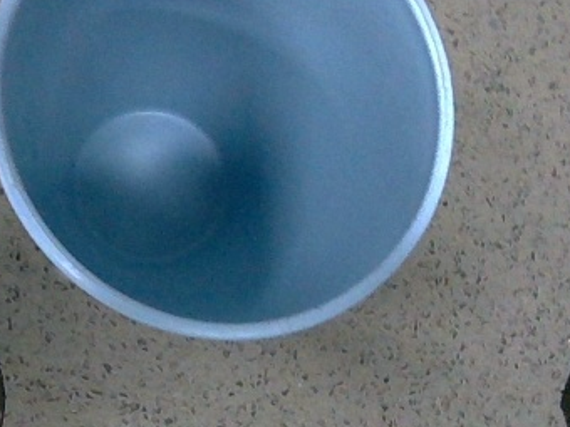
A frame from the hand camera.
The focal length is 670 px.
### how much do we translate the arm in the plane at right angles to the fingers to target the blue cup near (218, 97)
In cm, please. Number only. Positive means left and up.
(0.9, 1.2)

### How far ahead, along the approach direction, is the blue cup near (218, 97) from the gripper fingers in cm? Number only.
10.9

